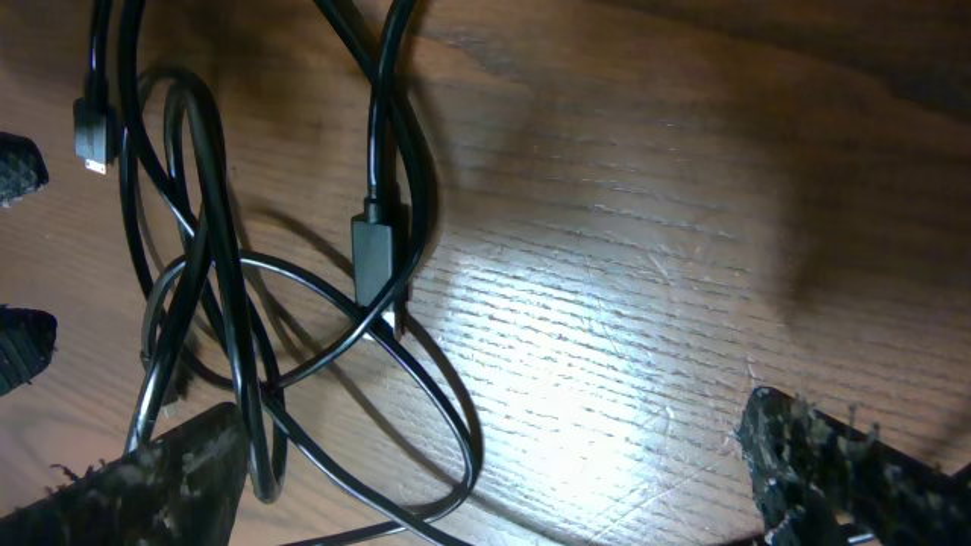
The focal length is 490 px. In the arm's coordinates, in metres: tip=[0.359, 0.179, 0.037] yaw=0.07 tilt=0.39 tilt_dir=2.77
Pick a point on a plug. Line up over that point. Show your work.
Plug: pixel (96, 120)
Spot straight below the gripper: (539, 356)
Offset right in the image ~ -0.148 m
Offset up in the image ~ 0.064 m
Image right, in the arm's axes = (cos(yaw), sin(yaw)) = (cos(0.07), sin(0.07)) = (0.998, 0.070)
Image up, in the arm's axes = (-sin(yaw), cos(yaw)) = (-0.070, 0.998)
Move = offset right * image right + offset up * image up = -0.148 * (0.998, 0.070) + 0.064 * (-0.070, 0.998) = (-0.152, 0.054) m
Target = tip + move = (0.359, 0.179) + (-0.152, 0.054) = (0.207, 0.233) m
Distance to move = sqrt((-0.152)**2 + 0.054**2) = 0.161 m
Lined up before the move (within 0.02 m)? 0.161 >= 0.02, so no
